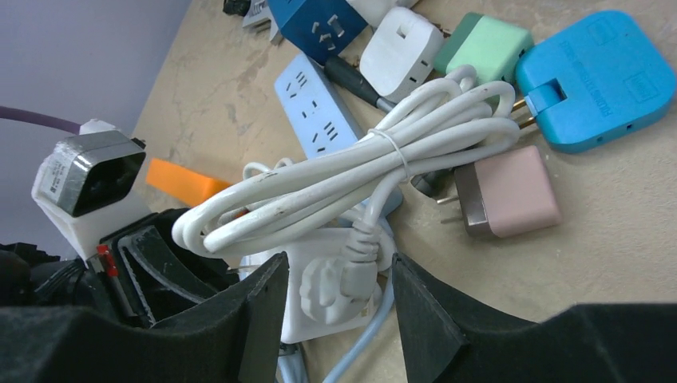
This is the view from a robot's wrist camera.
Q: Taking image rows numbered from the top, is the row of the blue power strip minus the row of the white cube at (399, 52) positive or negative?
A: positive
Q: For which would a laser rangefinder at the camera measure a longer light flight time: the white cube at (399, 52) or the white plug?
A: the white cube
